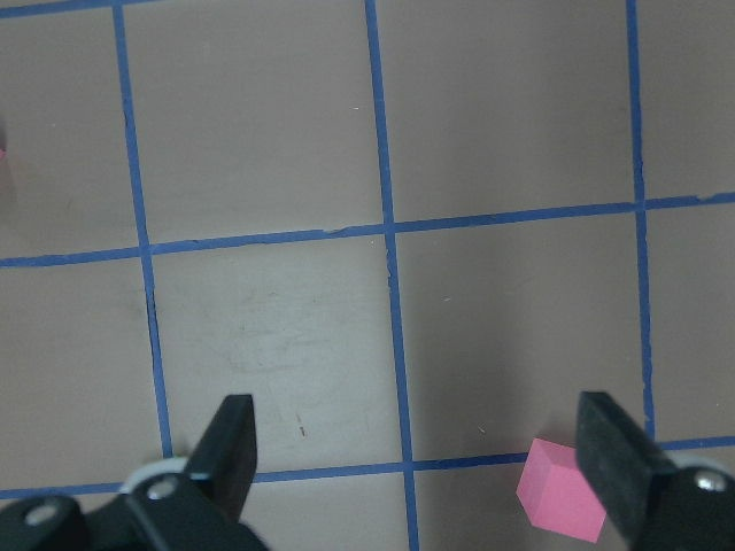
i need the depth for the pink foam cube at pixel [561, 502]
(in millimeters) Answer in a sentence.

The pink foam cube at pixel [561, 502] sits about 473 mm away.

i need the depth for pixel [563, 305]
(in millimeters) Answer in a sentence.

Pixel [563, 305] sits about 516 mm away.

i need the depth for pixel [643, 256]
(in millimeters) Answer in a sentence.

Pixel [643, 256] sits about 511 mm away.

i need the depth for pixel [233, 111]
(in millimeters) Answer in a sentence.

Pixel [233, 111] sits about 504 mm away.

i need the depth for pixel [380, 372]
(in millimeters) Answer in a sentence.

Pixel [380, 372] sits about 525 mm away.

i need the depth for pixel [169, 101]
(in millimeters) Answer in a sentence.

Pixel [169, 101] sits about 504 mm away.

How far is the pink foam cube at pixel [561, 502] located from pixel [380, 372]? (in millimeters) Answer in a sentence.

I'd say 197 mm.

